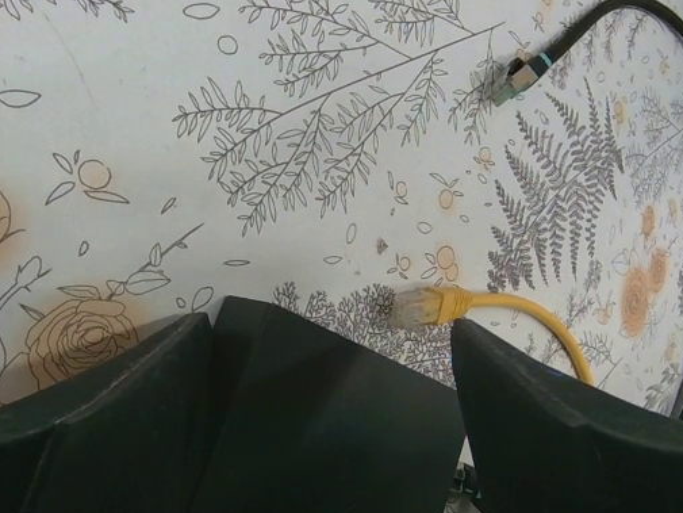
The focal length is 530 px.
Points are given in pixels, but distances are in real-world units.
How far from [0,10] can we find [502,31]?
0.200 metres

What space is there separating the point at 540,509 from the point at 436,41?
0.180 meters

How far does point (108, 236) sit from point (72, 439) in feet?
0.241

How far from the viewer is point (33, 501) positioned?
0.063 metres

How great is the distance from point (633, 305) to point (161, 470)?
328 mm

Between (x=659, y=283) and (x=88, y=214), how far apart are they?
1.224 ft

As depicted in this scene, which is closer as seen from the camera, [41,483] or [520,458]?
[41,483]

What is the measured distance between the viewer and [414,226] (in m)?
0.208

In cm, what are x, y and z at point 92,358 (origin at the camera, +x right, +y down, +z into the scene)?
(-6.4, 2.6, 13.4)

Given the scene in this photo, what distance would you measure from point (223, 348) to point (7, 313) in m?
0.052

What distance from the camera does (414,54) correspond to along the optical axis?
20.6 centimetres

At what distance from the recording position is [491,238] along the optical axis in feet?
0.793

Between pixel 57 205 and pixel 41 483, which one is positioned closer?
pixel 41 483

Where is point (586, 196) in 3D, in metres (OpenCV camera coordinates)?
(0.137, -0.033, 0.298)

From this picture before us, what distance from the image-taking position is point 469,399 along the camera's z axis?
13.0cm

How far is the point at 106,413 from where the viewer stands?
0.083 meters

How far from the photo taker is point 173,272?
147mm

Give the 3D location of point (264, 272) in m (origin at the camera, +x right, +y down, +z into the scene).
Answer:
(-0.024, 0.005, 0.166)

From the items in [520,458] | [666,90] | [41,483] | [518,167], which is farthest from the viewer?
[666,90]

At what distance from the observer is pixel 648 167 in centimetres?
35.1

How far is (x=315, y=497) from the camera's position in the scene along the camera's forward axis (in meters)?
0.141

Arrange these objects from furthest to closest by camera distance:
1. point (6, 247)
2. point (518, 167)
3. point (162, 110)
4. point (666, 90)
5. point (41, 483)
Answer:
point (666, 90)
point (518, 167)
point (162, 110)
point (6, 247)
point (41, 483)

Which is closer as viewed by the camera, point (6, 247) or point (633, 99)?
point (6, 247)
